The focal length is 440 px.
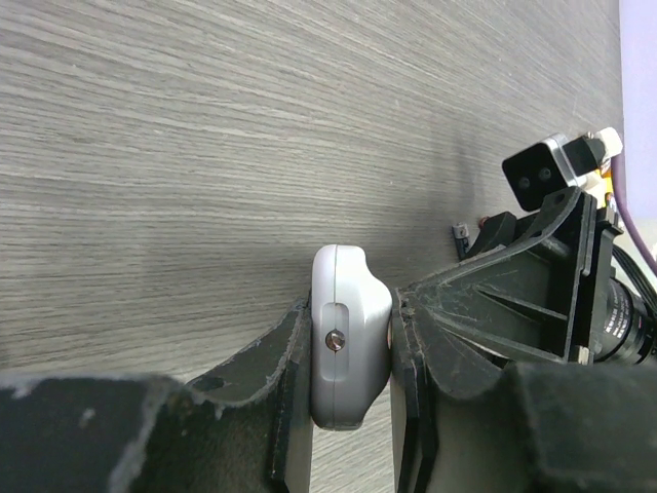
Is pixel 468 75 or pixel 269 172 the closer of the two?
pixel 269 172

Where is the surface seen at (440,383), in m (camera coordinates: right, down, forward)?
(0.019, 0.023, 0.072)

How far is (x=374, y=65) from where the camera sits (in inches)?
10.49

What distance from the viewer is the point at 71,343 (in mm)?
157

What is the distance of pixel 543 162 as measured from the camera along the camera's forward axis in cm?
27.2

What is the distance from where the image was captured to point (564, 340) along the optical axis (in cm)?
20.1

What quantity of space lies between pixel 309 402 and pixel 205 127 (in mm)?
127

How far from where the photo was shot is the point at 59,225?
15.6 centimetres

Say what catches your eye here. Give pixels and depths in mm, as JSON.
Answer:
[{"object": "remote", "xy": [346, 308], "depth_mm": 112}]

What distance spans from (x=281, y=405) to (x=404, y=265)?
0.209 m

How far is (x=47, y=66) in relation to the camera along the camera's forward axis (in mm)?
155

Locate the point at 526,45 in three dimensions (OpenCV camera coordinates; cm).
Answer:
(19.7, -20.0, 42.3)

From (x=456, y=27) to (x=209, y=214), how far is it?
0.257 m

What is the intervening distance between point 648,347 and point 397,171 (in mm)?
182

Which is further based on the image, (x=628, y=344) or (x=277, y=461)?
(x=628, y=344)

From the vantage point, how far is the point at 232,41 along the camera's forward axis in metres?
0.202

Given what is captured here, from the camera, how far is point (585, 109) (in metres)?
0.544

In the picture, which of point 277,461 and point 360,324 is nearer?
point 277,461
